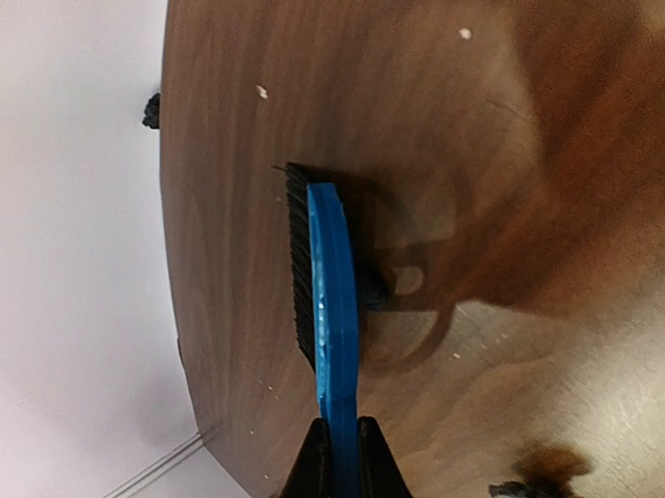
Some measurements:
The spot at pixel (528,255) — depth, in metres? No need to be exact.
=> approx. 0.09 m
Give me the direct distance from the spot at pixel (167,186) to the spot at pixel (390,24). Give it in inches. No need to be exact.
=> approx. 8 in
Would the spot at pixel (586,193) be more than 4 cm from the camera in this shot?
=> yes
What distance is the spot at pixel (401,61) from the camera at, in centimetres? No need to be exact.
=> approx. 9 cm
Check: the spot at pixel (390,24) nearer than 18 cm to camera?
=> yes
